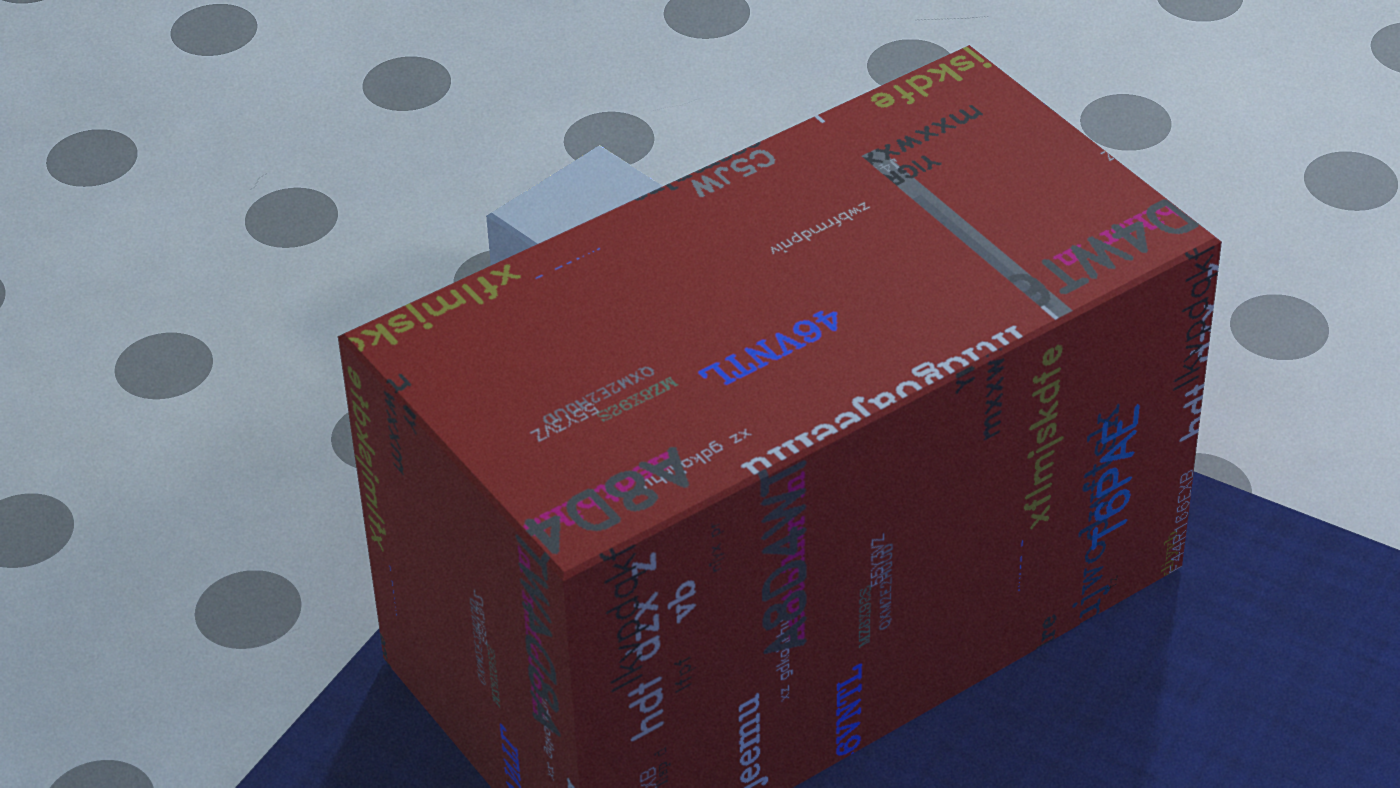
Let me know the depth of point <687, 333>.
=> 48.2 centimetres
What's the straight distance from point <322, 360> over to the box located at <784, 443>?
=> 16.0 centimetres
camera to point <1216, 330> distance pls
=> 59.8 centimetres
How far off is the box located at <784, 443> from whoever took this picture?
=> 46.3 centimetres
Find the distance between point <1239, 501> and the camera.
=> 56.1 centimetres
